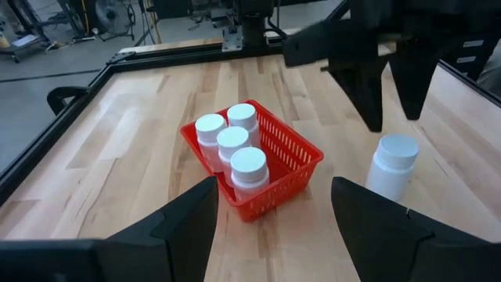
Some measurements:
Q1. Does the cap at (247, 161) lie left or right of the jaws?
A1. left

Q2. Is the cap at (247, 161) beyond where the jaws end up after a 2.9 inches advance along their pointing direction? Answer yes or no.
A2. yes

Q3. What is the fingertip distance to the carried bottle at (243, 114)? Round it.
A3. 8 inches

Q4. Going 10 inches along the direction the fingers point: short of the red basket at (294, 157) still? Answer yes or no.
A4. no

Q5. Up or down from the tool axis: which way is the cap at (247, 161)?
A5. down

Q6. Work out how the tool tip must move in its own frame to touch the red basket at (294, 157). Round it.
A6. right: 2 inches, then down: 3 inches, then forward: 8 inches

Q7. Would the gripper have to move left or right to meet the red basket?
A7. right

